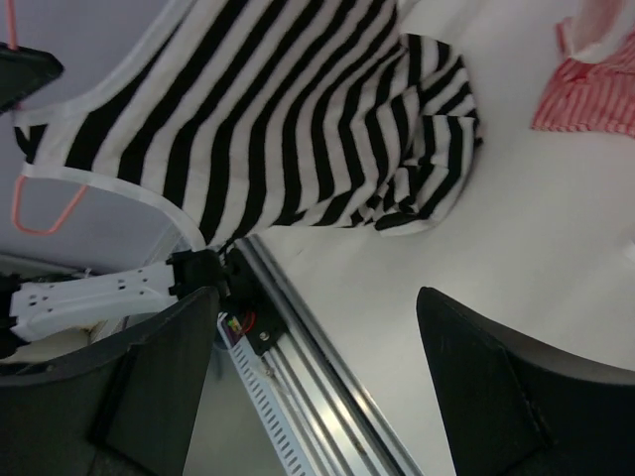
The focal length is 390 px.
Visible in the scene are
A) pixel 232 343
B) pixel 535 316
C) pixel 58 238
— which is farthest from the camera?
pixel 58 238

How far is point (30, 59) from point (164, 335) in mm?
276

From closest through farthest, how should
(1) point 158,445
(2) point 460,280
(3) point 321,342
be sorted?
(1) point 158,445
(2) point 460,280
(3) point 321,342

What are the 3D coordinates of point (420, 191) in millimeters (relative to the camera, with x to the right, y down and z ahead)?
(124, -63, 487)

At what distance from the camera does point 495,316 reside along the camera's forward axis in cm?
42.2

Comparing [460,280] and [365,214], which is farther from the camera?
[365,214]

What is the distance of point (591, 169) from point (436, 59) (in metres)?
0.230

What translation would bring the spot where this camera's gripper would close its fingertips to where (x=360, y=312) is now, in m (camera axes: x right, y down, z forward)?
(0.054, 0.075, 0.372)

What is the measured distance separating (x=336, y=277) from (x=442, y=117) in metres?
0.256

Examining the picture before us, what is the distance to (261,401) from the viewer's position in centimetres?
57.8

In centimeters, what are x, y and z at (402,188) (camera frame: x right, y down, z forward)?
(10.1, -6.7, 48.5)

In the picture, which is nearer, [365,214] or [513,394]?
[513,394]

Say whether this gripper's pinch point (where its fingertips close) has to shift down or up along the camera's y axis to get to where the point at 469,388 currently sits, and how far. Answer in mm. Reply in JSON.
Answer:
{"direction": "down", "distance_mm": 17}

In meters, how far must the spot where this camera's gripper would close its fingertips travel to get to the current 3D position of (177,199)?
0.233

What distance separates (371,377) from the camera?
19.15 inches

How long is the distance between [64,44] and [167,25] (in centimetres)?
40.6

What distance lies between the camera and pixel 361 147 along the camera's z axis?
1.477ft

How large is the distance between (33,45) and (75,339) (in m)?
0.552

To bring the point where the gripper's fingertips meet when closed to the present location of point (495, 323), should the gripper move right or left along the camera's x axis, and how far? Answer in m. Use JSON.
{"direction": "right", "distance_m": 0.047}

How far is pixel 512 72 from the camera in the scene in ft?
1.593

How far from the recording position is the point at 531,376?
0.225ft

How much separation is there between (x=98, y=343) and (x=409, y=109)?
468mm

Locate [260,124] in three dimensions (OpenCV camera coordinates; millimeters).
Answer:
(-59, -115, 377)

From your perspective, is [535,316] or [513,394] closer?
[513,394]

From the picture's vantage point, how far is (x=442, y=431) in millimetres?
422

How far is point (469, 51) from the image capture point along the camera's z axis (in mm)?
531

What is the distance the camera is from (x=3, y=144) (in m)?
0.620
